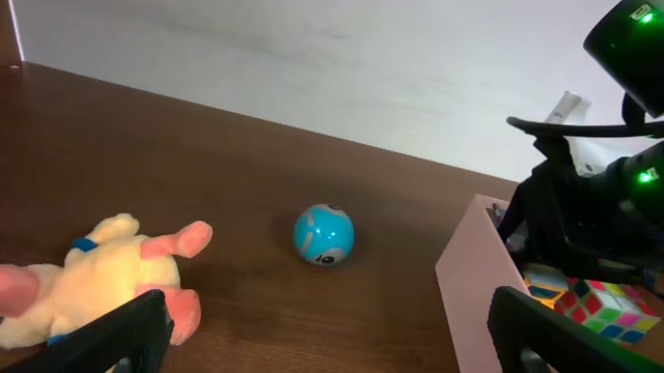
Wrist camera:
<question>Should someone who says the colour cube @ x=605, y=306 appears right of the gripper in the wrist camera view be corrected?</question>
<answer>no</answer>
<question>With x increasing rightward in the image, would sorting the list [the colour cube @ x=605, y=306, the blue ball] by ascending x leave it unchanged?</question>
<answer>no</answer>
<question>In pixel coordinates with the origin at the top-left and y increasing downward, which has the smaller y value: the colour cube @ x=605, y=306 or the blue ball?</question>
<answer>the blue ball</answer>
